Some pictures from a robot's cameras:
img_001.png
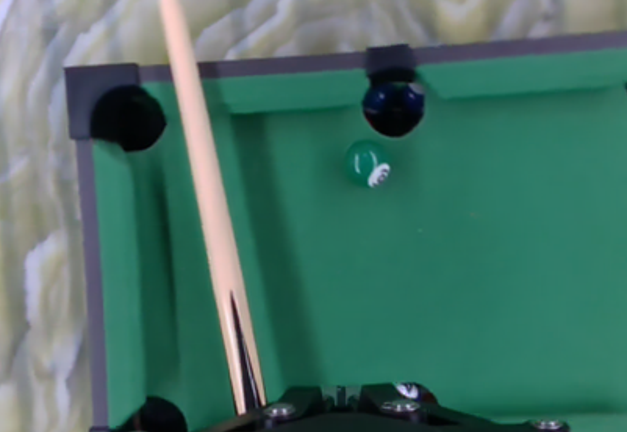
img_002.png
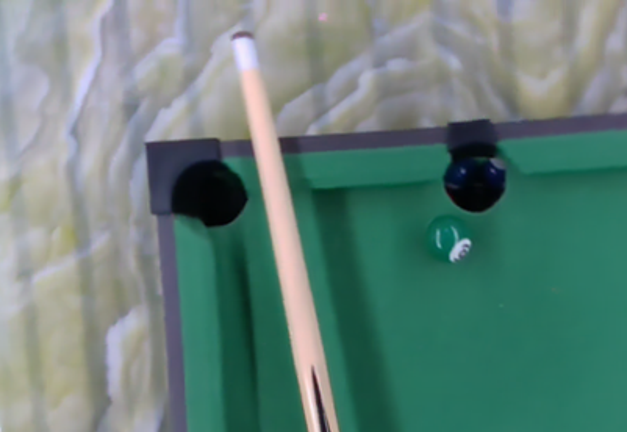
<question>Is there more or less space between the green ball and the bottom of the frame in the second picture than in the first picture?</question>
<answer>Less.</answer>
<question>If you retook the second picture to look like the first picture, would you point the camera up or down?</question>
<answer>Down.</answer>
